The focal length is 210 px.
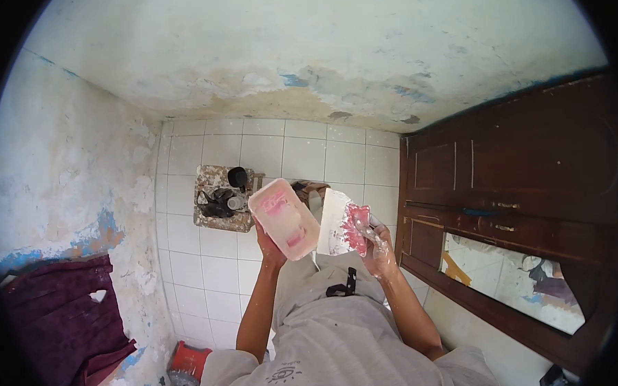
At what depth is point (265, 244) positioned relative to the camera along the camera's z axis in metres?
0.50

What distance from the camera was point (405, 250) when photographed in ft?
4.68

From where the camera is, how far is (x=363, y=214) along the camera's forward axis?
42.7cm

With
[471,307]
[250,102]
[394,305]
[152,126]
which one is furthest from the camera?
[152,126]

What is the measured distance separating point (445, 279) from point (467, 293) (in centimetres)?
21.4

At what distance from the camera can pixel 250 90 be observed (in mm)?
955

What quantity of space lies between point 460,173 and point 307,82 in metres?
0.89

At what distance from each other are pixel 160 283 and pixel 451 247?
8.655ft

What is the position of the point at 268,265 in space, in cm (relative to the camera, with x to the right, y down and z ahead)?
(-10.2, 18.0, 50.1)

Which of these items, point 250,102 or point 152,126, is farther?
point 152,126

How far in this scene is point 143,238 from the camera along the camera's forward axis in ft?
3.88

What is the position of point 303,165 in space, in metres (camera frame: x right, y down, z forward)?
(-0.039, -0.193, 1.468)

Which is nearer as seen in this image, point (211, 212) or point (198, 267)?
point (211, 212)

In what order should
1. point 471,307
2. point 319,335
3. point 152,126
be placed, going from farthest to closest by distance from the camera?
point 152,126 → point 471,307 → point 319,335

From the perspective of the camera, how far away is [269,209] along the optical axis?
0.54 meters

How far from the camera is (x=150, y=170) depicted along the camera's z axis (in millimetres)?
1298

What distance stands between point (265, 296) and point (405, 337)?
1.131 ft

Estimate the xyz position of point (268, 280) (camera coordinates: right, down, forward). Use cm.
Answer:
(-10.0, 21.5, 48.7)

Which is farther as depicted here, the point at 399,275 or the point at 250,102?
the point at 250,102

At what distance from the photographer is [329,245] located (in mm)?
378

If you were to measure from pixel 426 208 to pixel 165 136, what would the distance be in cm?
196.5

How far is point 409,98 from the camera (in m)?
0.90

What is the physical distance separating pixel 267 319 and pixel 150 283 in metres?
1.43
